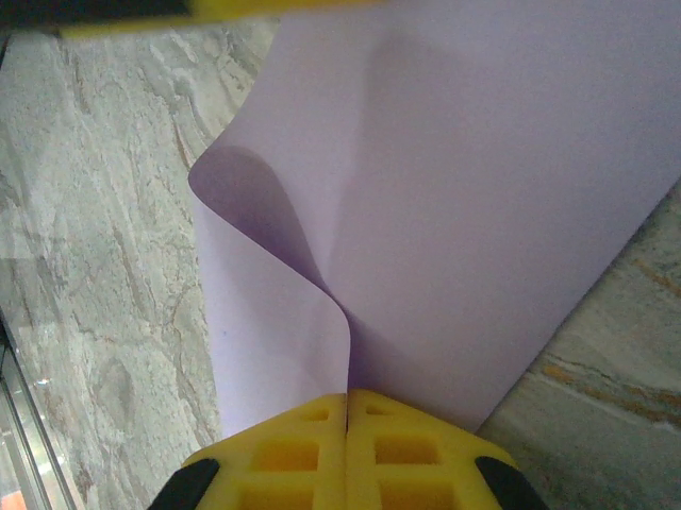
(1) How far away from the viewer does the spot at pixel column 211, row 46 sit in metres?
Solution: ~0.131m
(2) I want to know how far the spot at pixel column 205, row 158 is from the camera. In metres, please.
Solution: ~0.128m
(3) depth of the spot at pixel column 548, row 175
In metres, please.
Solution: ~0.071m
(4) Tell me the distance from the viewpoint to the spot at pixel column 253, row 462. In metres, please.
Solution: ~0.066m
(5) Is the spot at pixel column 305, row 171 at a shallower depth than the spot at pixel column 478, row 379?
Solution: No
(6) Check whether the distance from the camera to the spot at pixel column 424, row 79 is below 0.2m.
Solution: Yes
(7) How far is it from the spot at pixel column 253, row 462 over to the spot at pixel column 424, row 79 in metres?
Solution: ~0.079m
